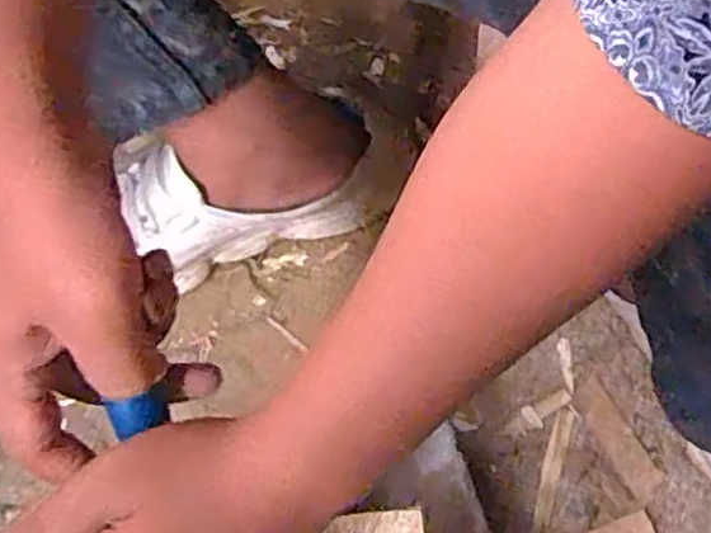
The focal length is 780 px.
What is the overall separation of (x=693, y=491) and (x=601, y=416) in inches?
3.25

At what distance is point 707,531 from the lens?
513 mm

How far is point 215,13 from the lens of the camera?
0.469m

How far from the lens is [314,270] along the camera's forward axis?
60.4 centimetres

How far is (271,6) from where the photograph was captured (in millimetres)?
655

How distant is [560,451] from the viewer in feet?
1.801

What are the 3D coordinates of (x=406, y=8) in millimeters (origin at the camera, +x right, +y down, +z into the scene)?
(45, -209, 641)

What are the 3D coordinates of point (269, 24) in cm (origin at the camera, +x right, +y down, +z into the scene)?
(-6.5, -19.5, 65.4)

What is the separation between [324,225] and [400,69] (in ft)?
0.485

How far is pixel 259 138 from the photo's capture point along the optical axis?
20.18 inches

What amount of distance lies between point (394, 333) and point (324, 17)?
1.421ft

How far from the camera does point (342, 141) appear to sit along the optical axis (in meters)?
0.528

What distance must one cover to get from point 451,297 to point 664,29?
115 mm

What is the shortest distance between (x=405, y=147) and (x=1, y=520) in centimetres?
39.9

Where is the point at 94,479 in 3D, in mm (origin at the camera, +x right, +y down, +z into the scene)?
(-100, 84, 325)

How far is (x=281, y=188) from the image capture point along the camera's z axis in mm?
535

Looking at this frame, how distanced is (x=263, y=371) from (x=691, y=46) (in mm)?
444

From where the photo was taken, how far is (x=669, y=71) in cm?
20.9
